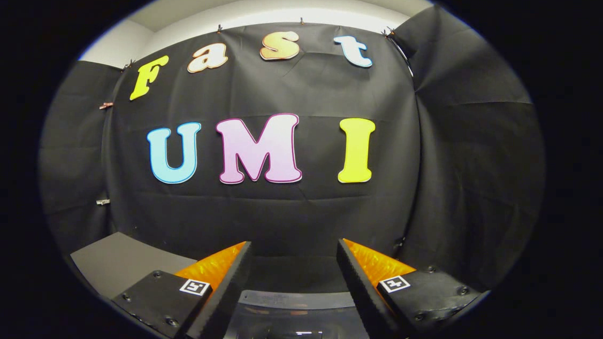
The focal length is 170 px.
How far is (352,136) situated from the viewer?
72.6cm

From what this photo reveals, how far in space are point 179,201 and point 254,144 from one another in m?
0.510

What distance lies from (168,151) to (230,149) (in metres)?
0.355

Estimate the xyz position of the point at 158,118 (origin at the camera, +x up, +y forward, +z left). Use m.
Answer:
(0.313, 0.631, 0.756)

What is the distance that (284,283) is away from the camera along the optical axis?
0.732m

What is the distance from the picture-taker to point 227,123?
2.225 ft

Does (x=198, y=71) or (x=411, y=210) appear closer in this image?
(x=198, y=71)

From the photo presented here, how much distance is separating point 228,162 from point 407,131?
0.870m

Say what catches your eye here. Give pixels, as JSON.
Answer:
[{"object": "washing machine lid", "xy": [295, 322]}]

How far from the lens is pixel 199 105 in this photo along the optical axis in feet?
2.160

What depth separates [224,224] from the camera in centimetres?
71.7

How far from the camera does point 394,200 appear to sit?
0.764 metres

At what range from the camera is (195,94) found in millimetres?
648

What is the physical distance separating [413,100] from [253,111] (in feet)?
2.770

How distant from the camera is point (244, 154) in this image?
2.289 ft

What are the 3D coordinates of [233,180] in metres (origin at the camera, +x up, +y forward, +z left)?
(-0.057, 0.705, 0.296)

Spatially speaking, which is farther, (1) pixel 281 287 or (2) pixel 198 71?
(1) pixel 281 287

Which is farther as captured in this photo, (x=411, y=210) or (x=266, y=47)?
(x=411, y=210)
